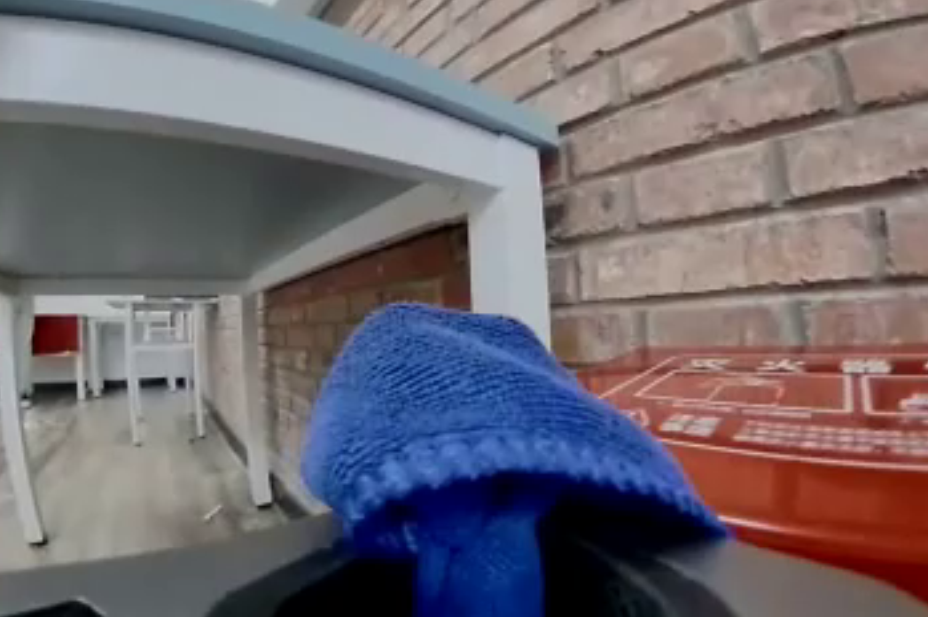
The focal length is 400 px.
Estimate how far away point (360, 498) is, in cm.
6.4
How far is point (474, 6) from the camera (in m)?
0.490
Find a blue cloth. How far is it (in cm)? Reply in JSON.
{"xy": [450, 432], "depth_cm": 6.7}
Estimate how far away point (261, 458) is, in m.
1.159
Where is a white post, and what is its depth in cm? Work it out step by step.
Position in the image: (509, 243)
Opposite edges: (472, 242), (543, 239)
Apparent size = sqrt((543 - 472)^2 + (242 - 239)^2) = 71 px
Real size: about 6.4 cm
Depth = focal length * real size / apparent size = 400 * 6.4 / 71 = 36.1 cm
